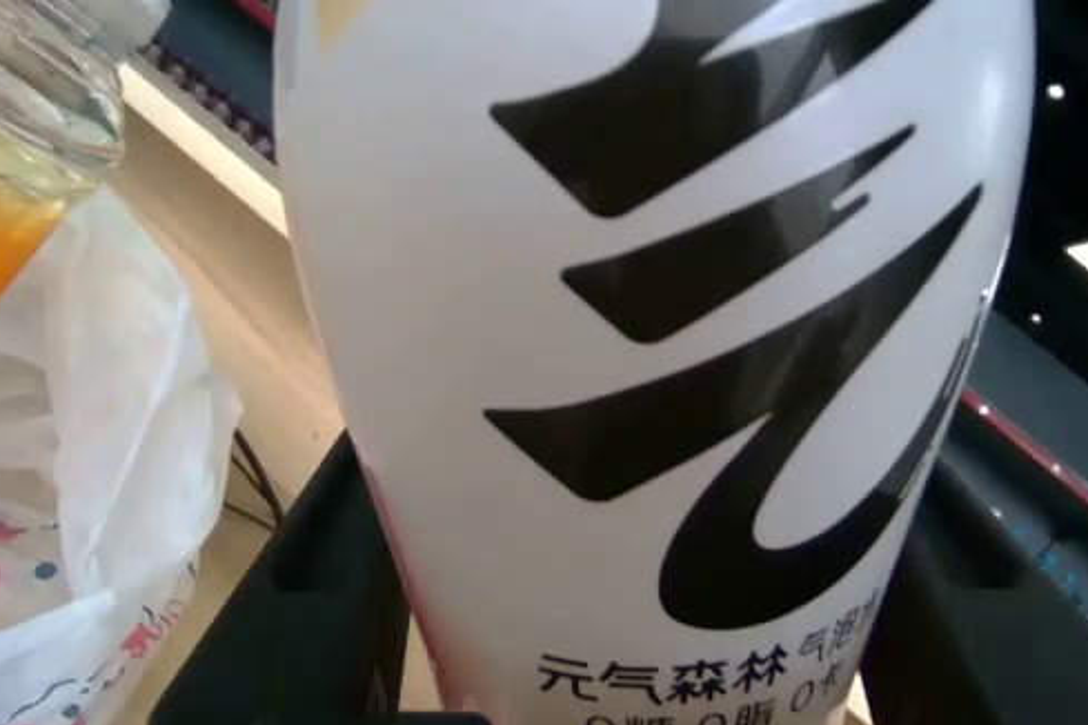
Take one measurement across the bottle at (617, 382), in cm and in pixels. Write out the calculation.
Real size: about 5.6 cm
Edges: (337, 382), (960, 382)
Apparent size = 960 - 337 = 623 px
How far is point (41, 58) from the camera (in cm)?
21.8
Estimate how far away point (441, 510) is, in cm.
6.8
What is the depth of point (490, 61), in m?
0.05
